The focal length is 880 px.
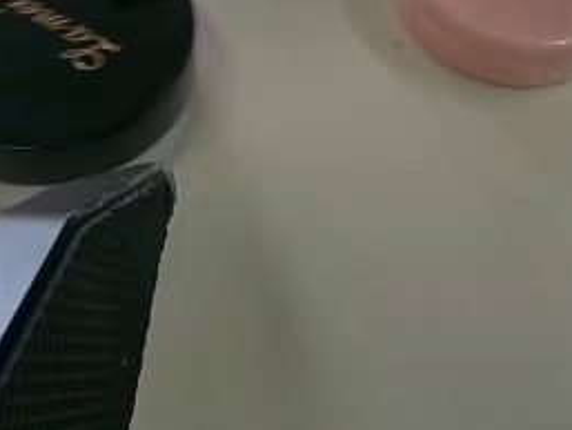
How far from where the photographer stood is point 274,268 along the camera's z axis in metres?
0.158

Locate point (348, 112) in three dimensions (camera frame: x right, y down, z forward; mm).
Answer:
(12, -21, 174)

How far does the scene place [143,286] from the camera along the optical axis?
0.314 ft

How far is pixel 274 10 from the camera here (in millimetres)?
184

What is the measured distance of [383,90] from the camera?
0.582 ft

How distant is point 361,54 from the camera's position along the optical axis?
0.593ft

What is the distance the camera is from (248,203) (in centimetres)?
16.3

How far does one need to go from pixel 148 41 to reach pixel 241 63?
0.093ft

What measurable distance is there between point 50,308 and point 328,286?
89mm

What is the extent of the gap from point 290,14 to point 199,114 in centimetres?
3.2

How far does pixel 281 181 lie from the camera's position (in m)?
0.166

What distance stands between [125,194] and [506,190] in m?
0.098

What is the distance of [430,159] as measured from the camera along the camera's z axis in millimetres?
171

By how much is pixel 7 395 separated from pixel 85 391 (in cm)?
1.4

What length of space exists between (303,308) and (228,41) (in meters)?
0.059

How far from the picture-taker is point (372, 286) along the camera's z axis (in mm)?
158

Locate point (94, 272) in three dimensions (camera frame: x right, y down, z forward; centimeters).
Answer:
(-1.7, 0.5, 8.1)

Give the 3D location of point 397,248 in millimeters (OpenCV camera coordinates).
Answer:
(21, 6, 162)
